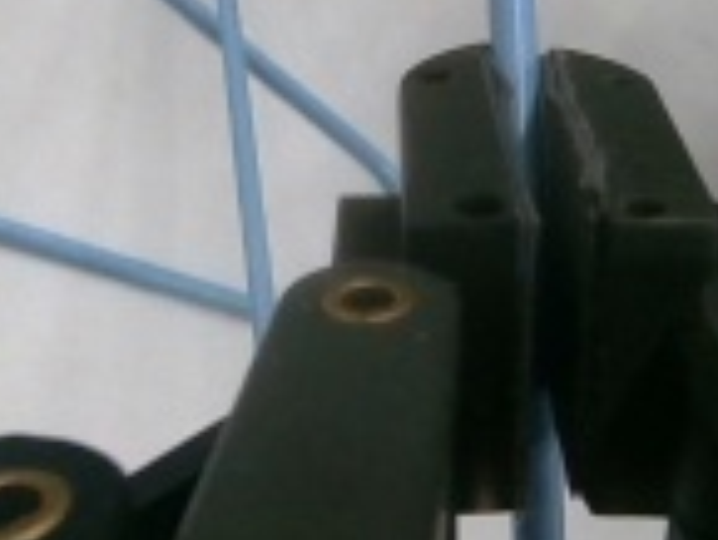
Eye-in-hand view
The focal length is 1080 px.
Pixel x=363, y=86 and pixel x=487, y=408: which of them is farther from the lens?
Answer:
pixel x=363, y=86
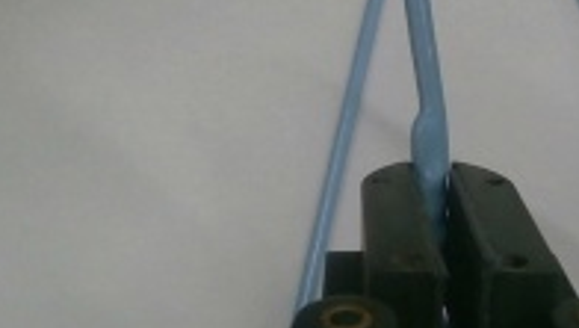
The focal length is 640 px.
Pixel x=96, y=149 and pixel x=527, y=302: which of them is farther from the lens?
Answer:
pixel x=96, y=149
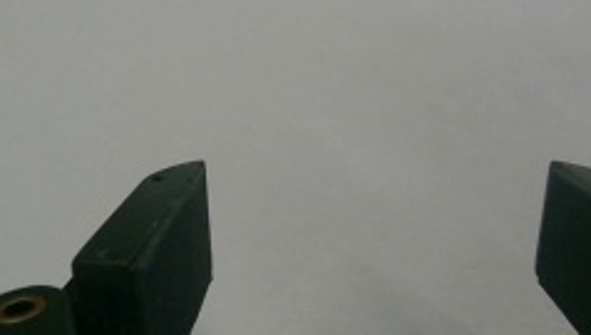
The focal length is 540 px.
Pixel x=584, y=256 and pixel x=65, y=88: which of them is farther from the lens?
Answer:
pixel x=65, y=88
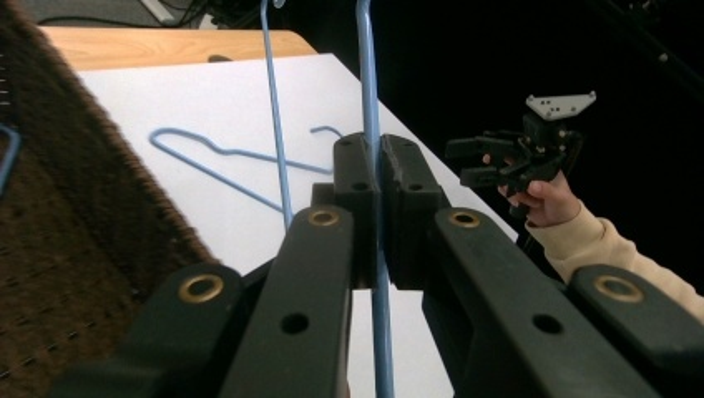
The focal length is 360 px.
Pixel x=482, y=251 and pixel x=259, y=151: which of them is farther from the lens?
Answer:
pixel x=259, y=151
